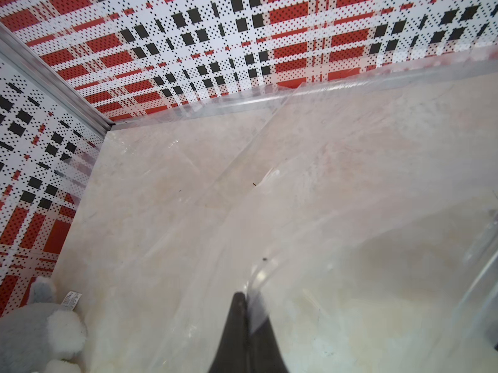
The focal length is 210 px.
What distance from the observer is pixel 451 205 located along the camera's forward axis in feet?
1.026

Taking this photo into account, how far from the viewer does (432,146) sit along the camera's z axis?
14.01 inches

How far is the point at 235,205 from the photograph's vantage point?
0.386 m

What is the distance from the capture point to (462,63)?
0.428 metres

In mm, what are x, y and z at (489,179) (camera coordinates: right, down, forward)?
(357, -9, 317)

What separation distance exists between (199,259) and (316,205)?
0.218 meters

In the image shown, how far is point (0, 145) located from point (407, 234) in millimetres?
718

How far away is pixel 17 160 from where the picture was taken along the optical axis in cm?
40.9

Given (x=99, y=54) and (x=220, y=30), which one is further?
(x=99, y=54)

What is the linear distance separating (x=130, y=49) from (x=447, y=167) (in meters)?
0.611

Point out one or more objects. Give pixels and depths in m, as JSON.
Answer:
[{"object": "bag", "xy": [348, 199], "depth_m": 0.347}]

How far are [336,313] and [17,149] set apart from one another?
25.17 inches

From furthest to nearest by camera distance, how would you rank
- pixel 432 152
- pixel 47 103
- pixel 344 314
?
pixel 47 103
pixel 432 152
pixel 344 314

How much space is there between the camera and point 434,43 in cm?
41.5

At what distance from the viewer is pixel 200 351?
30.3cm

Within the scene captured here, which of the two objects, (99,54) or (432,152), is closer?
(432,152)

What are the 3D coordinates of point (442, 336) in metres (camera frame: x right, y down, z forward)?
(0.233, 0.170, 0.258)

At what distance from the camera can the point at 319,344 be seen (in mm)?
279
